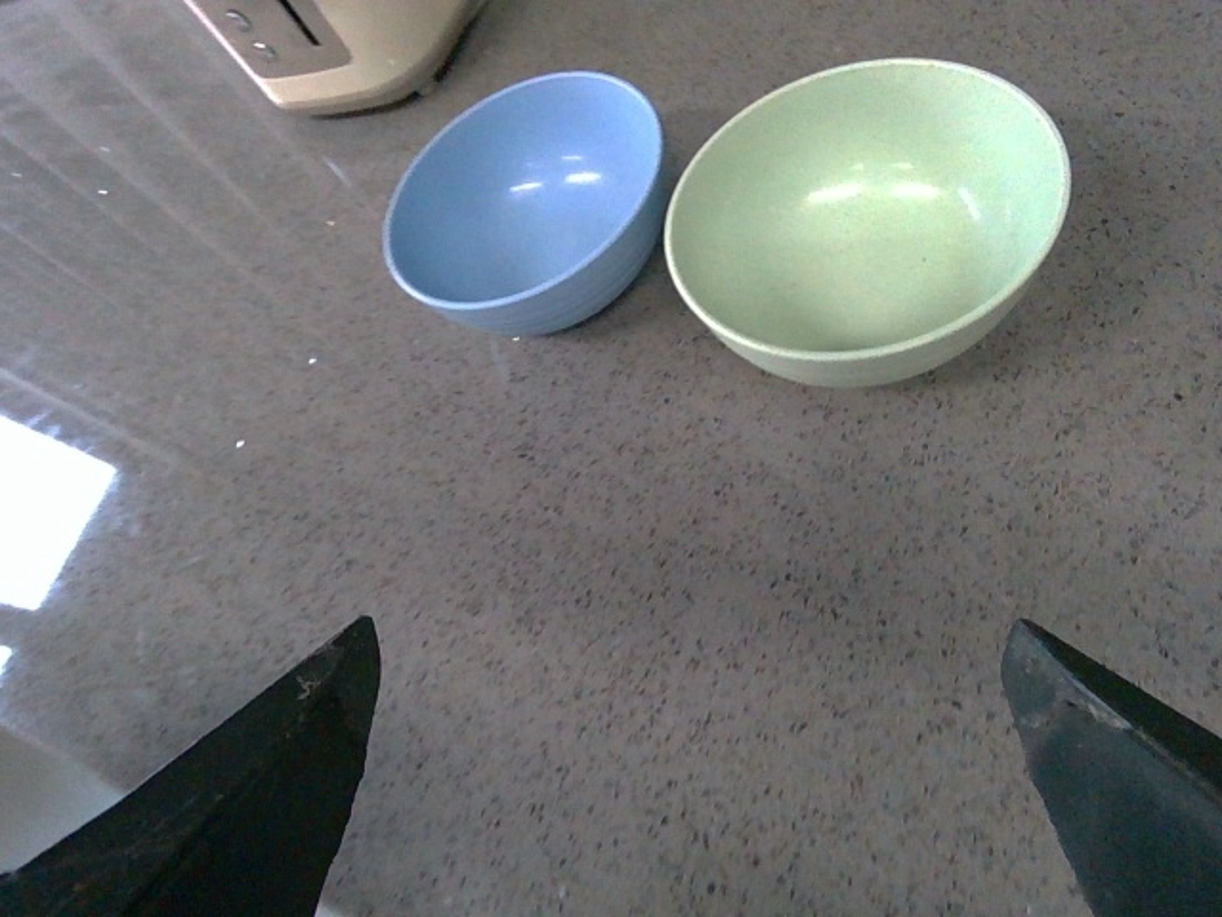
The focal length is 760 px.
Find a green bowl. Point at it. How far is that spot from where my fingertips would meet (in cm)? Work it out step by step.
Where the fingertips would meet: pixel (671, 638), depth ≈ 10.0 cm
Green bowl: pixel (867, 218), depth ≈ 31.5 cm
Ahead = object depth − fingertip depth = 31.5 − 10.0 = 21.5 cm
Right of the fingertips ≈ 9.8 cm
Down from the fingertips ≈ -12.6 cm
Straight-line distance = √(ahead² + right² + down²) = √(21.5² + 9.8² + (-12.6)²) = 26.8 cm
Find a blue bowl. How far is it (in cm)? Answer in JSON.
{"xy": [524, 218], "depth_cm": 38.4}
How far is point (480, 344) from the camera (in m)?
0.376
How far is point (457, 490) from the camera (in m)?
0.342
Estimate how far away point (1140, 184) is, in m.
0.289
